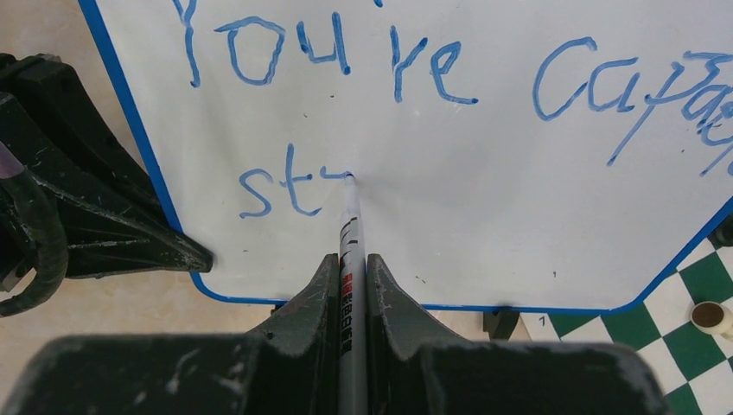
From where the picture was taken, the surface at (372, 75) is about 0.149 m away.
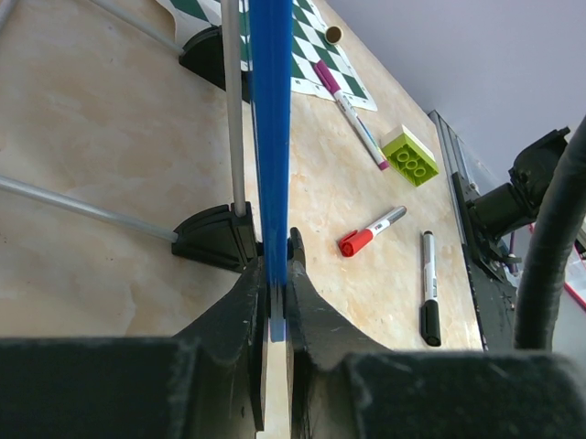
From where the picture was taken, the surface at (346, 60) is about 0.548 m away.
